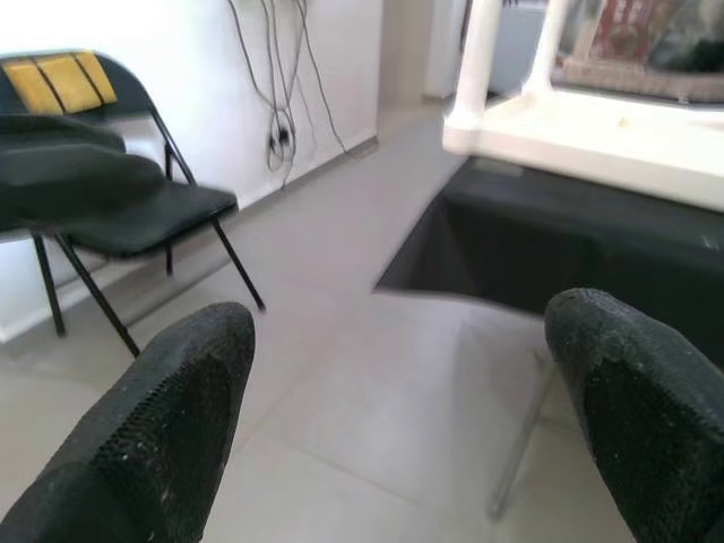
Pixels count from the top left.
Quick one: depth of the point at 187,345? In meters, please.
0.076

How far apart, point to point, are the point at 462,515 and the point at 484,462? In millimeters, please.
126

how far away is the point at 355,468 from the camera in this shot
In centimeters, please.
91.1

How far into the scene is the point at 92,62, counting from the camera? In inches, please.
46.3

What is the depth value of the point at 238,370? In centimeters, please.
8.9

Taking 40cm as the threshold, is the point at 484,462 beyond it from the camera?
Yes.

